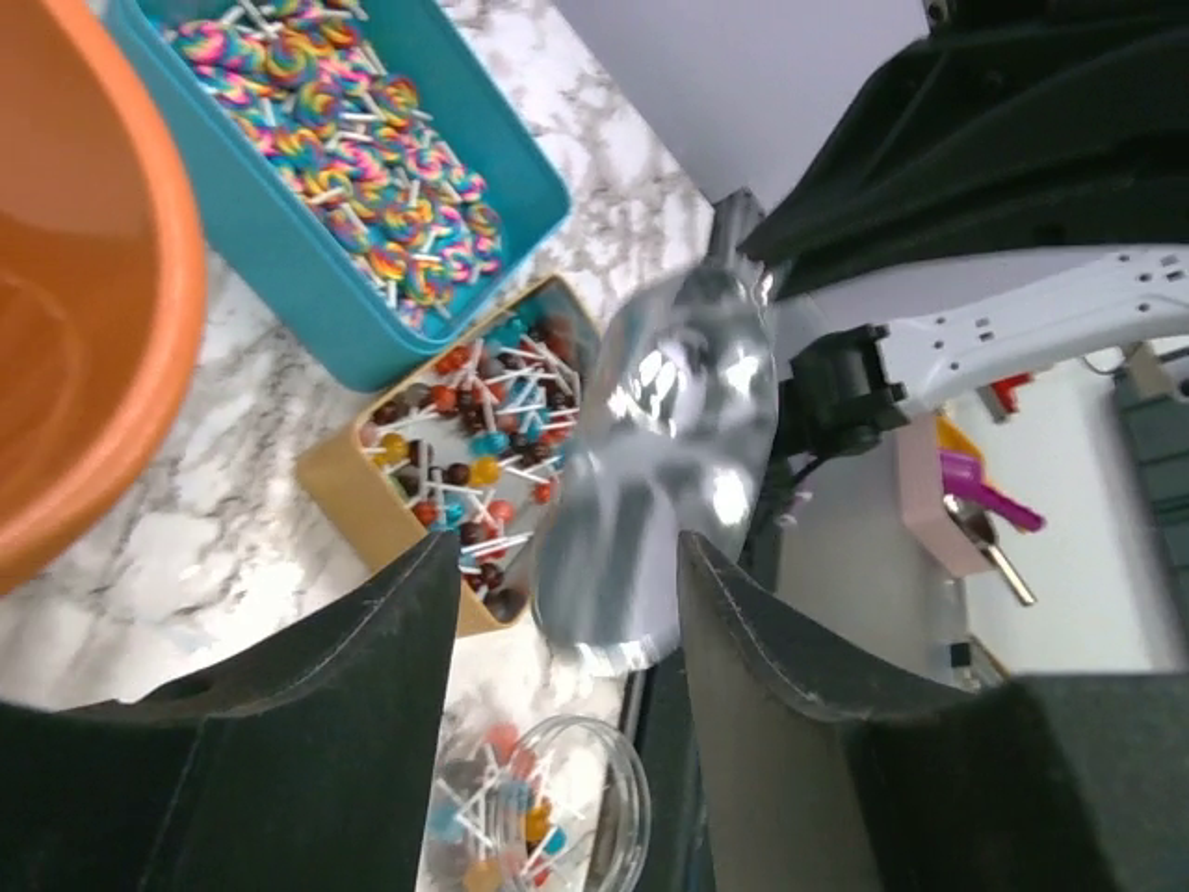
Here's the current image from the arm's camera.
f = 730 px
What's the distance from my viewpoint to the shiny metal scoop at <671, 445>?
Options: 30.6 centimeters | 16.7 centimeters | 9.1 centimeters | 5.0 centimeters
16.7 centimeters

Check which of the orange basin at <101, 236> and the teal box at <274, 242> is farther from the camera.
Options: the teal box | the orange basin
the teal box

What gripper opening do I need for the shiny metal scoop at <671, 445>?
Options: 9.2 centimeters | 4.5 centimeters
4.5 centimeters

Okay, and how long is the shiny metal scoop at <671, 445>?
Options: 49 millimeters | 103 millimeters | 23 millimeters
103 millimeters

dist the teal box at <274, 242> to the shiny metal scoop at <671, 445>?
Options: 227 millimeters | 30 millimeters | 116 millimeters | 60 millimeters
227 millimeters

